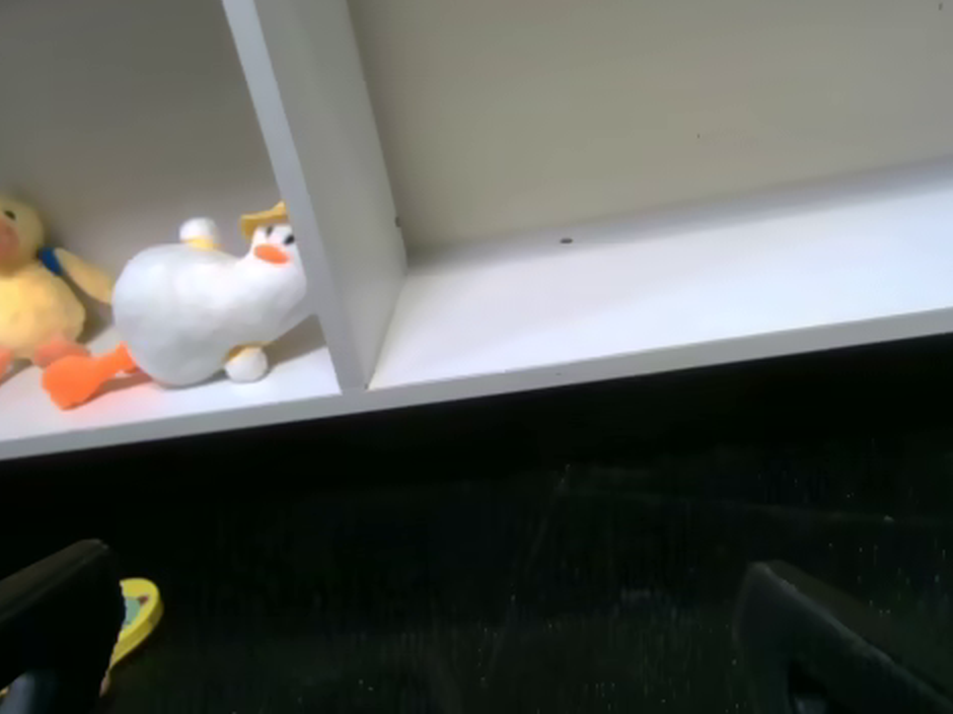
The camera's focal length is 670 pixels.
[request] With only rightward moves allowed in the camera's view, which of the white duck plush at (x=207, y=305) or the yellow duck plush at (x=15, y=295) should be moved to close the gap between them?
[reply] the yellow duck plush
[request] To move the view from the white duck plush at (x=207, y=305) over to the yellow duck plush at (x=15, y=295), should the frame pan right or left?
[reply] left
